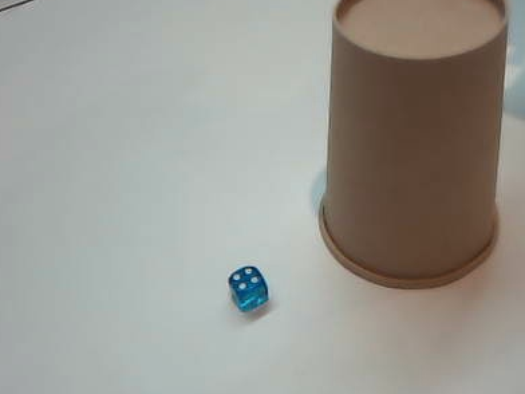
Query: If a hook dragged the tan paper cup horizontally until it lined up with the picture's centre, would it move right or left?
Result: Left
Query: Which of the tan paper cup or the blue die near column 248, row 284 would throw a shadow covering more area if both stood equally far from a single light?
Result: The tan paper cup
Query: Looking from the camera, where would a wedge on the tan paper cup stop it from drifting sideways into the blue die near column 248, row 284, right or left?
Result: Left
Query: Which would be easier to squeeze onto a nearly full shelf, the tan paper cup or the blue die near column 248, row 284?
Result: The blue die
